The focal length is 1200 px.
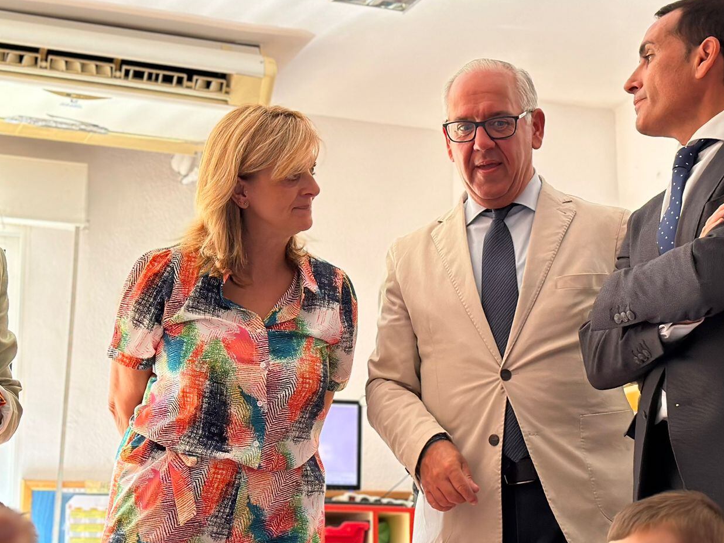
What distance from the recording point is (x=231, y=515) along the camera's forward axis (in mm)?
2020

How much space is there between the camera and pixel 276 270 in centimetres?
229

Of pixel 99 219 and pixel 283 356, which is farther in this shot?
pixel 99 219

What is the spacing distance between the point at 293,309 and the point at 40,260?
303 centimetres

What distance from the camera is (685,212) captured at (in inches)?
81.2

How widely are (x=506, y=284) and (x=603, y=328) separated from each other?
0.37 meters

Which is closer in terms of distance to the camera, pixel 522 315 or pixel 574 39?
pixel 522 315

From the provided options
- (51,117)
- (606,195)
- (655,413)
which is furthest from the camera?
(606,195)

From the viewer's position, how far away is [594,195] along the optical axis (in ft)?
17.9

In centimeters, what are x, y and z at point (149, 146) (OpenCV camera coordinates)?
(-86, -50, 491)

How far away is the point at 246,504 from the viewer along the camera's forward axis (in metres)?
2.03

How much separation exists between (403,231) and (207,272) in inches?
132

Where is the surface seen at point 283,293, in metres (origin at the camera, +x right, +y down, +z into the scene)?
(-0.15, 0.04, 2.25)

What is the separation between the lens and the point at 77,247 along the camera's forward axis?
5034mm

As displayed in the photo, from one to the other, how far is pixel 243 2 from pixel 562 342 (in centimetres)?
249

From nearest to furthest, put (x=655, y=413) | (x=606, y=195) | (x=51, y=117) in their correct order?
(x=655, y=413) < (x=51, y=117) < (x=606, y=195)

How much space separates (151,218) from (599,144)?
2063 millimetres

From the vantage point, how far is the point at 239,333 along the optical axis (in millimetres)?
2144

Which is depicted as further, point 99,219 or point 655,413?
point 99,219

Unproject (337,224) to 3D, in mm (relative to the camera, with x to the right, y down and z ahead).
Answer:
(-109, -213, 5413)

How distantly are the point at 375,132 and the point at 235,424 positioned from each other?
3620mm

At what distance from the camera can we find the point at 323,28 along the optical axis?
4.58 m

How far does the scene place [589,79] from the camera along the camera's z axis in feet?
17.1
